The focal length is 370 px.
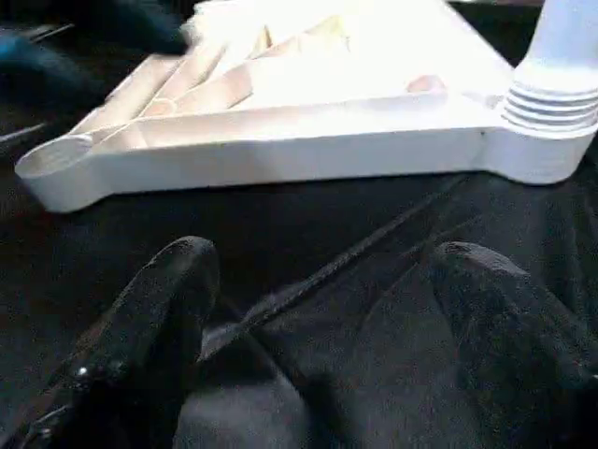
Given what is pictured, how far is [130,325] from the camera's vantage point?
64 millimetres

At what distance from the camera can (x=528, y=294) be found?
0.068 metres

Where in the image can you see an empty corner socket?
[47, 165]
